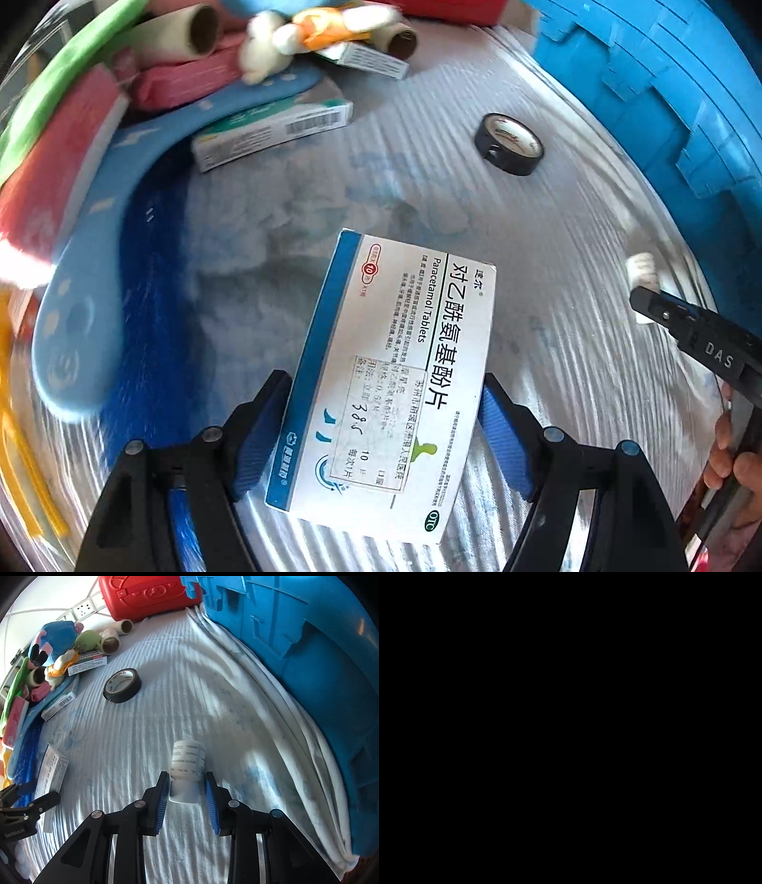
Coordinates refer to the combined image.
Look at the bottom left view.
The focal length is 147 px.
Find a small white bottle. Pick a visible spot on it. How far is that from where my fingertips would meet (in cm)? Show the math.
Where the fingertips would meet: at (188, 777), depth ~ 12.9 cm
Small white bottle: at (188, 762), depth ~ 11.8 cm
Ahead = object depth - fingertip depth = 11.8 - 12.9 = -1.1 cm
Right of the fingertips ~ 0.0 cm
Down from the fingertips ~ -1.5 cm
Distance = sqrt(ahead**2 + right**2 + down**2) = sqrt((-1.1)**2 + 0.0**2 + (-1.5)**2) = 1.9 cm
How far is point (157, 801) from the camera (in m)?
0.08
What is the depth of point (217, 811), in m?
0.07
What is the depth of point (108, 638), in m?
0.22
